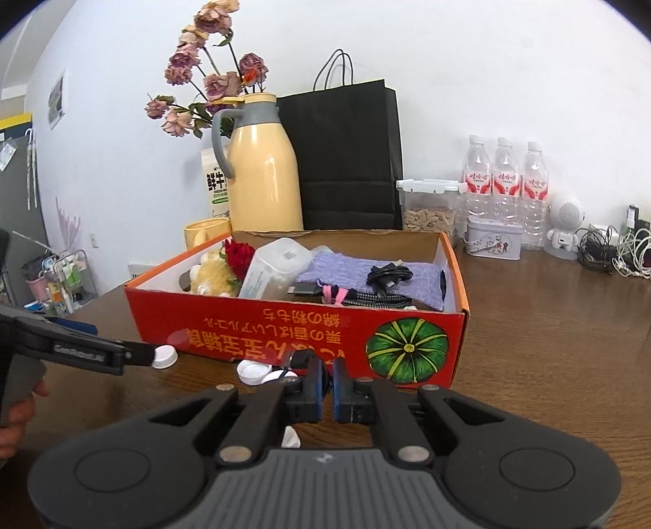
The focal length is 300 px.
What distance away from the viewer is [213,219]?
59.1 cm

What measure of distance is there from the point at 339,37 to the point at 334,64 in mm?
78

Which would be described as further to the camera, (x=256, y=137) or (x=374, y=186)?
(x=374, y=186)

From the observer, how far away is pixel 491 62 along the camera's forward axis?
0.419 m

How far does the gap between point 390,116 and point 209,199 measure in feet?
1.379

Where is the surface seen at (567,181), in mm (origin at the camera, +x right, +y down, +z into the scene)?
(512, -237, 455)

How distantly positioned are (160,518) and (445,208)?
21.22 inches

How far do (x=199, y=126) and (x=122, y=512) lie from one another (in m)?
0.733

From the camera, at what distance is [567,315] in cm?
28.6

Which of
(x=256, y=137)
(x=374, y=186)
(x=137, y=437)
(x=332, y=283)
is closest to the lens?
(x=137, y=437)

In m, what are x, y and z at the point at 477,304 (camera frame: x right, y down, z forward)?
(0.184, 0.014, 0.335)

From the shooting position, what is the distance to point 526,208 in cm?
48.3

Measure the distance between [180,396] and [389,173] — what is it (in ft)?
1.600

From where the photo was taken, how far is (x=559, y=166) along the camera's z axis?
45.1cm

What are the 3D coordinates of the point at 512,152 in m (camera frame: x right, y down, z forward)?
(0.377, -0.285, 0.478)

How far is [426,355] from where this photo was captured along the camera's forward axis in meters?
0.202

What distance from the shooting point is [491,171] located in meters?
0.501

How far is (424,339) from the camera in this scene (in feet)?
0.644

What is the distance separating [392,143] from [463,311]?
435 mm

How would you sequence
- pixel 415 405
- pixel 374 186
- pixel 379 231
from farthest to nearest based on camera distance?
pixel 374 186, pixel 379 231, pixel 415 405

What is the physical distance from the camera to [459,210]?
1.667 ft

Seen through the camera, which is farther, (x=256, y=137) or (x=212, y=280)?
(x=256, y=137)

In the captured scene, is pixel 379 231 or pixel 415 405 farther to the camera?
pixel 379 231
